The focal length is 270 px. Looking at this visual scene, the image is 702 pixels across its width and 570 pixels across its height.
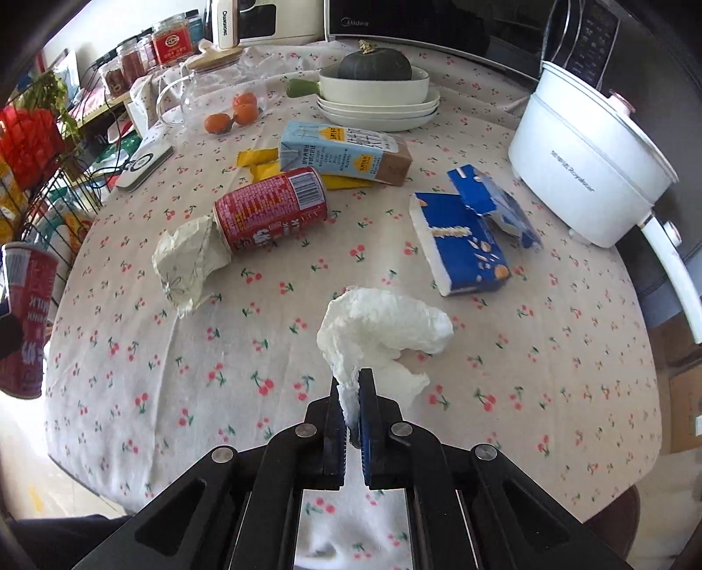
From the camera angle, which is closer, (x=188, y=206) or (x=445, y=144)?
(x=188, y=206)

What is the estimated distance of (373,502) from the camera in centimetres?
12.9

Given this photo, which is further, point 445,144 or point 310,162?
point 445,144

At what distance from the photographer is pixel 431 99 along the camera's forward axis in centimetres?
26.7

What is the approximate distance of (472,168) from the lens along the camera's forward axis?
0.197 metres

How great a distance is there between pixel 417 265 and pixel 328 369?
0.101 m

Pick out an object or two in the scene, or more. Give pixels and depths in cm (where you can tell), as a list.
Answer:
- light blue milk carton [342,151]: 20.2 cm
- squash [373,65]
- yellow wrapper [259,160]: 25.5 cm
- white electric pot [592,162]
- cherry-print tablecloth [131,394]: 15.2 cm
- crumpled paper [188,263]: 16.2 cm

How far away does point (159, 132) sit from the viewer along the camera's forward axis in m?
0.306

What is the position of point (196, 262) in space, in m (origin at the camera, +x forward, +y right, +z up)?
(0.166, -0.110, 0.032)

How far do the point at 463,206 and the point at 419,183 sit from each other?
0.065m

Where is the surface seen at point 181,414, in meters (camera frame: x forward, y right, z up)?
(0.153, -0.121, -0.075)

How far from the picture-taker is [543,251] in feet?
0.746

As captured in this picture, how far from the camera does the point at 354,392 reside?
10.5 centimetres

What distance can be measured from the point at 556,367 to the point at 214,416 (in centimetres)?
26.2

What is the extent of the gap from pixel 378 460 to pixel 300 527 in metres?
0.115

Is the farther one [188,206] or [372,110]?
[372,110]

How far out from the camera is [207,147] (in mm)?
284

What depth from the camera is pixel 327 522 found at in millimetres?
126
